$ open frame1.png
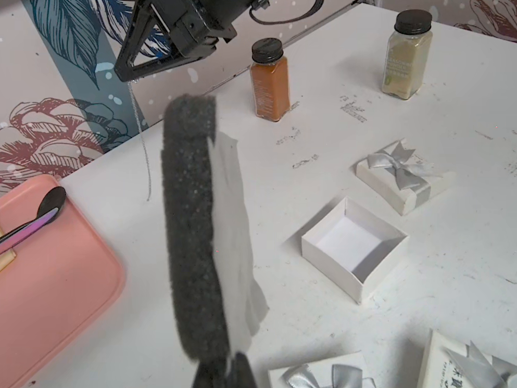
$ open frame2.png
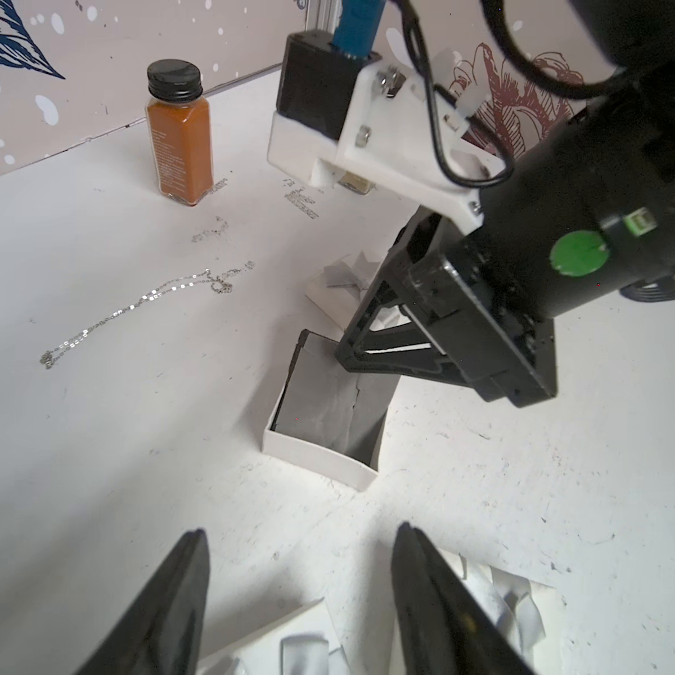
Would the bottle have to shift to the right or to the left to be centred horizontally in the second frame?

Right

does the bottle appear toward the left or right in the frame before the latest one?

Right

